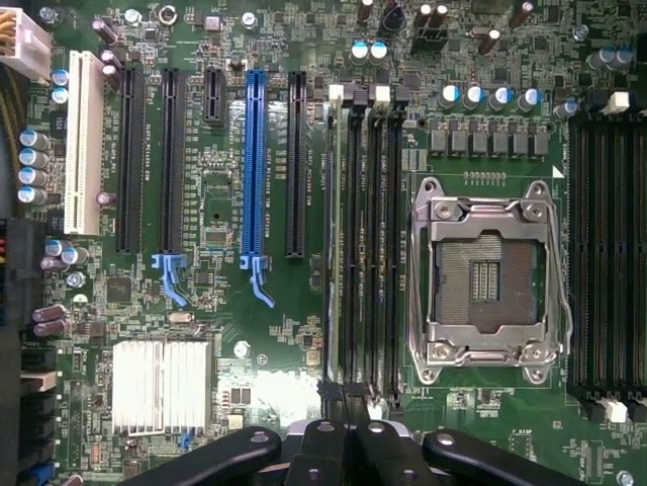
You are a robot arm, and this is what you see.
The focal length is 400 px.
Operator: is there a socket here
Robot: yes
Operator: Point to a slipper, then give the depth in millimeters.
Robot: no slipper in this image
